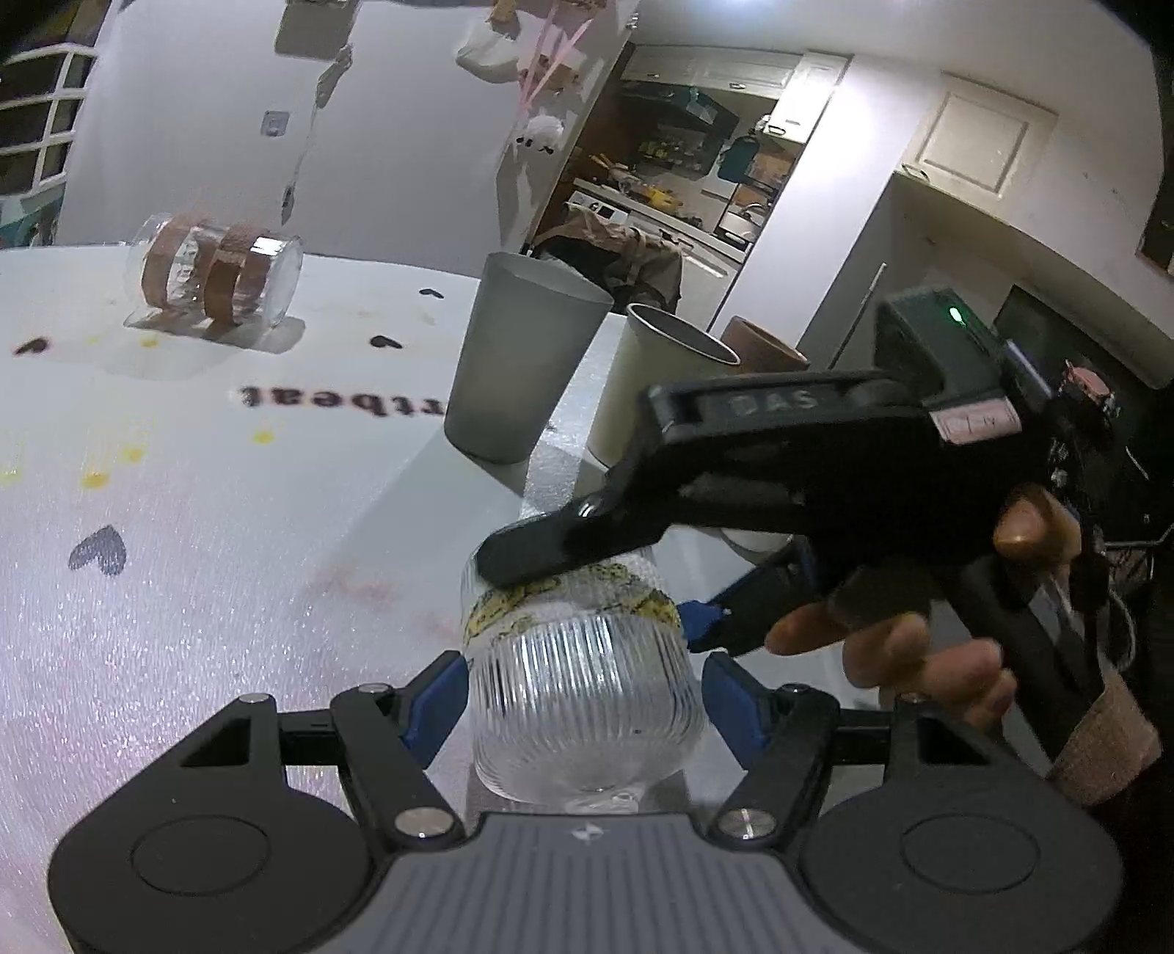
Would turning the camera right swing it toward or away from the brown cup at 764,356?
Toward.

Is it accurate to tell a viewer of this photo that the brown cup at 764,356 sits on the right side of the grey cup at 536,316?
Yes.

